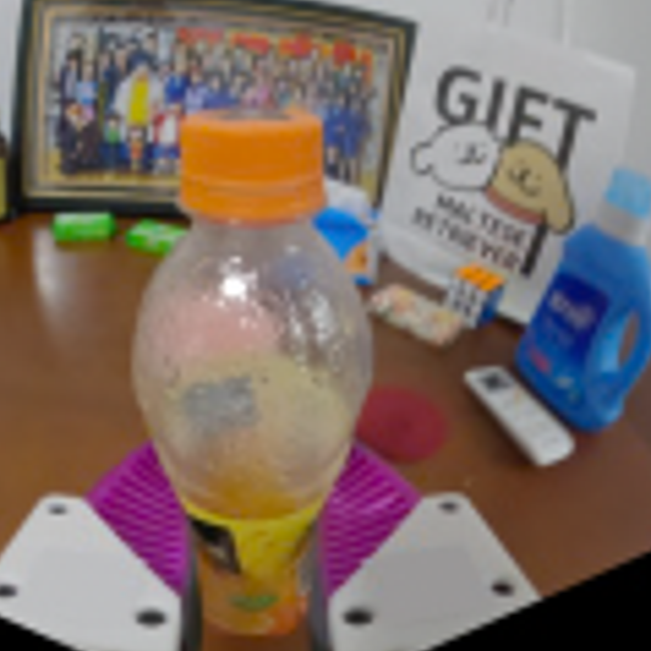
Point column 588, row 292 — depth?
16.6 inches
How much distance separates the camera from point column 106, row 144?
24.2 inches
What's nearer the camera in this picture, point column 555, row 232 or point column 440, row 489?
Point column 440, row 489
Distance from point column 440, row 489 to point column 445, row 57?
20.2 inches
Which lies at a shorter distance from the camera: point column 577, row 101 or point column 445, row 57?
Point column 577, row 101
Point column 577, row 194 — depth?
19.6 inches
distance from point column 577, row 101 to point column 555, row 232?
6.3 inches
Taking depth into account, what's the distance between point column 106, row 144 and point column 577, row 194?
25.6 inches
